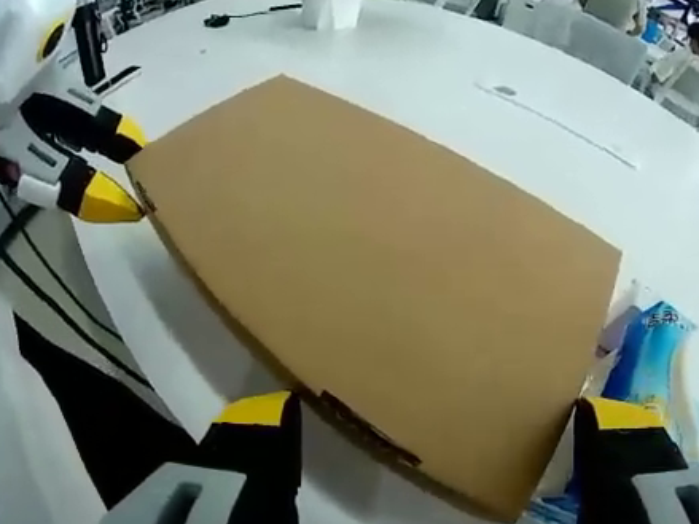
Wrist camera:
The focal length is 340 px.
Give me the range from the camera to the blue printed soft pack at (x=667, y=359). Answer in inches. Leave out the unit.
3.4
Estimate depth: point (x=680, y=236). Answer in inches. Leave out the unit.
10.7
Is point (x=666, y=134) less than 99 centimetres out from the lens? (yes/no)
Yes.
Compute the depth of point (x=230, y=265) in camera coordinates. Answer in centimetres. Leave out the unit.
14.2
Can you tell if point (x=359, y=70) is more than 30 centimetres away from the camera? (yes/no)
Yes.
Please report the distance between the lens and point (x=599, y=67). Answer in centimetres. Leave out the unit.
79.0
